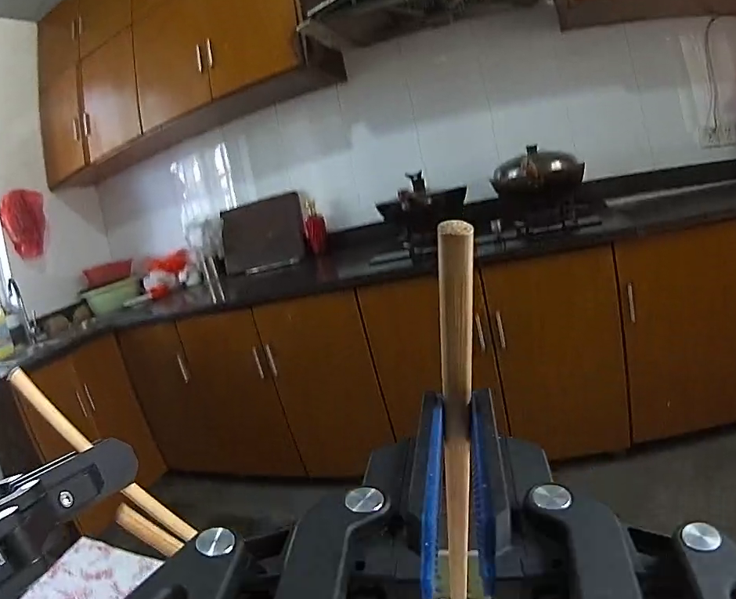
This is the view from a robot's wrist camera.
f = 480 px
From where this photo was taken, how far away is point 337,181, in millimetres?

The depth is 1979 millimetres.

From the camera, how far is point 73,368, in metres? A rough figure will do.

Looks like 1.64 metres.

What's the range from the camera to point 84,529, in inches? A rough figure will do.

It's roughly 58 inches from the lens.

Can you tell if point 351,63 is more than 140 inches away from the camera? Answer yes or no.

no

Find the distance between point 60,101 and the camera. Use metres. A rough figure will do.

Roughly 1.93 metres.

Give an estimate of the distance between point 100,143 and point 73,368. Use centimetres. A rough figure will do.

The distance is about 100 centimetres.

